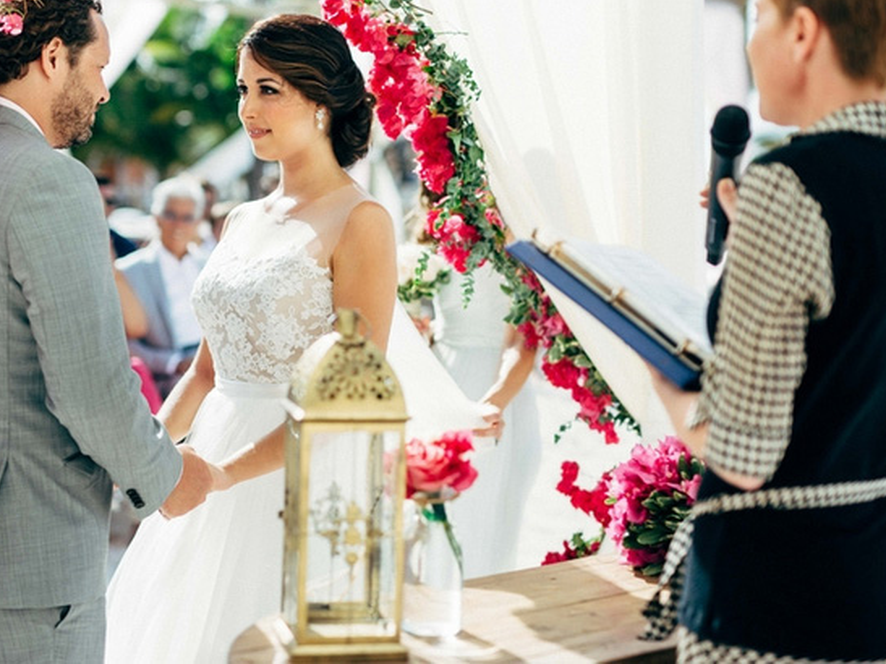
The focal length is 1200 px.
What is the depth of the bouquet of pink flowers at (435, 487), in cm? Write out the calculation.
Edge pixels: (449, 432), (449, 535)
True span ≈ 17.8 cm
Span in pixels = 535 − 432 = 103 px
Distance from the camera = focal length × true span / span in pixels = 1200 × 17.8 / 103 = 207.4 cm
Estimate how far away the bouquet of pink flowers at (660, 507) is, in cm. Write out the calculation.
Edge pixels: (682, 444), (625, 563)
True span ≈ 30.5 cm
Span in pixels = √((682 − 625)² + (563 − 444)²) = 132 px
Distance from the camera = focal length × true span / span in pixels = 1200 × 30.5 / 132 = 277.3 cm
